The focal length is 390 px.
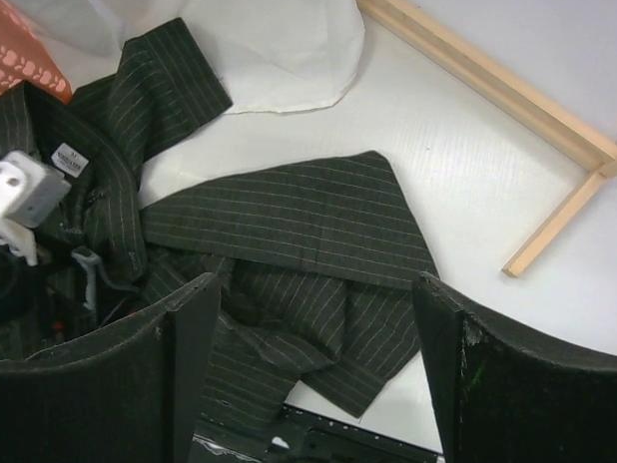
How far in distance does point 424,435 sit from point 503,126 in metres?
0.33

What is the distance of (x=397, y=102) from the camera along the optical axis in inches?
16.82

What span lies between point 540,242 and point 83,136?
508mm

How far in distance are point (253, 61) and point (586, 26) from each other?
1.178 feet

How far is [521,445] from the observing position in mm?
71

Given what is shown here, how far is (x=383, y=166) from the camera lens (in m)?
0.40

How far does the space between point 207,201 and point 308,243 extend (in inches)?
4.64

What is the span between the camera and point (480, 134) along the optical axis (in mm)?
407

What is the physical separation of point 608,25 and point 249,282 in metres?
0.46

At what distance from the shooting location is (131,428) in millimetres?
80

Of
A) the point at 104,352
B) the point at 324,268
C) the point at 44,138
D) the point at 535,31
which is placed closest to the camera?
the point at 104,352

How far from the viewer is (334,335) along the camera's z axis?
1.217ft

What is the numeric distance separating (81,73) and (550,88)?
524 millimetres

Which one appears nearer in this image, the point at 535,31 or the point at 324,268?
the point at 324,268

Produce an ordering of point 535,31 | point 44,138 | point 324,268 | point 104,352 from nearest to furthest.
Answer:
point 104,352
point 324,268
point 535,31
point 44,138

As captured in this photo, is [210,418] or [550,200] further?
[210,418]

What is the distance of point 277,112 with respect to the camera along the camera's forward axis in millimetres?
451

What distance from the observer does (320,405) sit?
0.41 m

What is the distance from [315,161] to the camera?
0.40 meters

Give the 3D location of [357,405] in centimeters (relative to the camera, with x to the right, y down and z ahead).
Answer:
(5.1, 17.9, 39.7)

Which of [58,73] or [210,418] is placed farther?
[58,73]

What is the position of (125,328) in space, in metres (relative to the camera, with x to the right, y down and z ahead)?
(-0.043, 0.023, 0.092)

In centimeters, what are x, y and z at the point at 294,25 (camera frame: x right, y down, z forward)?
(-1.6, -23.6, 45.1)
